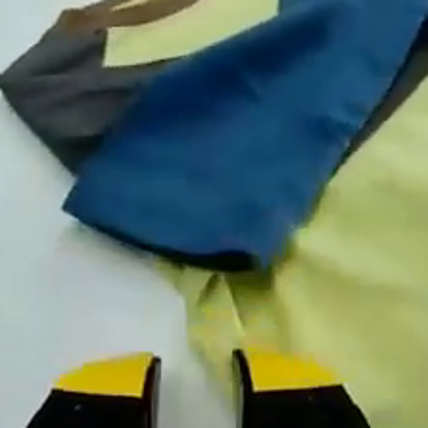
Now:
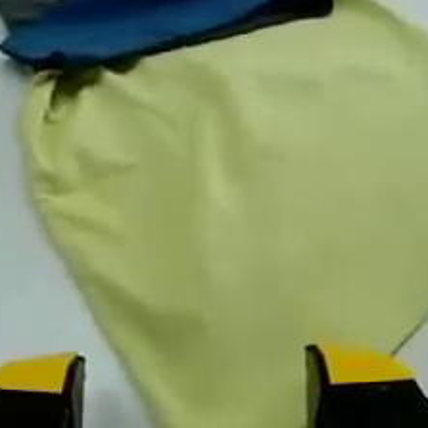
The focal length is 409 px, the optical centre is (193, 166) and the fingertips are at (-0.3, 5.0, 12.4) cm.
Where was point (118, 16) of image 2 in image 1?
[235, 103]
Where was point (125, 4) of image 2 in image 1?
[235, 75]
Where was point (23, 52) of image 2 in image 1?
[145, 236]
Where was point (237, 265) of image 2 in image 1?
out of view
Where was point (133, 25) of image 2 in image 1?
[275, 125]
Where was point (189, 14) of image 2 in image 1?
[333, 82]
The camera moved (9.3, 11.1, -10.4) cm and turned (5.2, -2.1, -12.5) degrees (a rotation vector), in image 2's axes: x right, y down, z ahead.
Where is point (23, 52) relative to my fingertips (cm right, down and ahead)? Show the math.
Match in image 1: (145, 236)
Lens distortion: significant, but it mostly cancels in the depth
Without the rotation = (145, 236) rotated by (-5.2, 2.1, 12.5) degrees = (141, 264)
Shift in y = 264 - 52 = 212 px
Pixels from centre = 264 - 166 = 98 px
Depth = (focal length * move down - pixels from centre * move ahead) / shift = (409 * 11.1 - 98 * (-10.4)) / 212 = (4539.9 - (-1019.2)) / 212 = 5559.1 / 212 = 26.2 cm
Right of the camera: about -11.9 cm
Down from the camera: about -8.0 cm
Offset = (right, down, depth) - fingertips = (-11.9, -8.0, 26.2) - (-0.3, 5.0, 12.4) = (-11.6, -13.0, 13.8) cm
Between the fingers? no
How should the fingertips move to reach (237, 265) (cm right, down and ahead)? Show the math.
Match in image 1: out of view, so can't triangulate
Depth: about 17.1 cm
Right of the camera = (x - centre x) * depth / focal length = (237 - 193) * 17.1 / 409 = 1.8 cm
Down from the camera = (y - centre y) * depth / focal length = (265 - 166) * 17.1 / 409 = 4.1 cm
Offset = (right, down, depth) - fingertips = (1.8, 4.1, 17.1) - (-0.3, 5.0, 12.4) = (2.1, -0.9, 4.7) cm
Between the fingers? no
